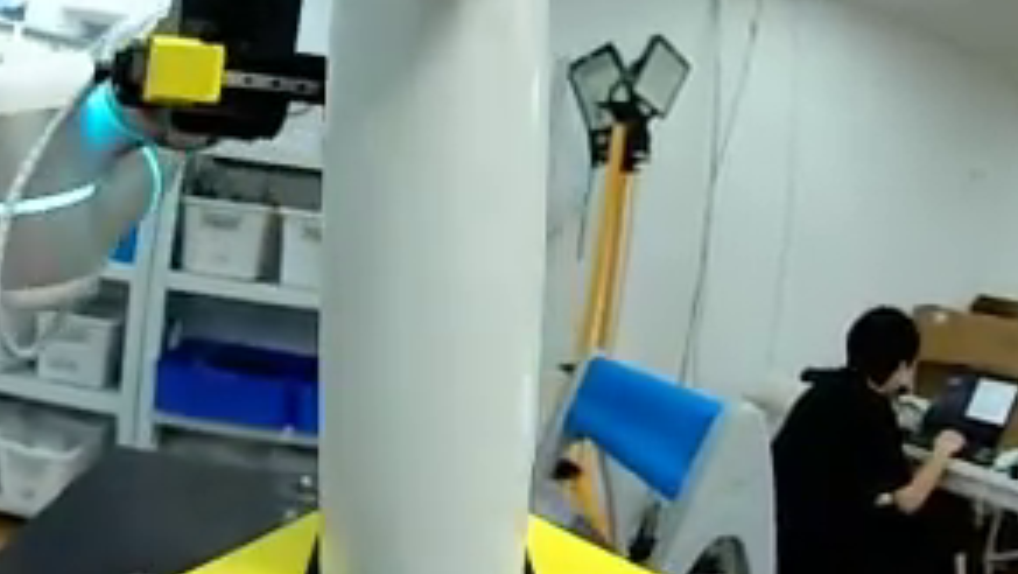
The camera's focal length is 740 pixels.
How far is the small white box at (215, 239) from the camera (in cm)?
232.6
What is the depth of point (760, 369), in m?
2.929
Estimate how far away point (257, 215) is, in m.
2.206
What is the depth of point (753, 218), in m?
2.944
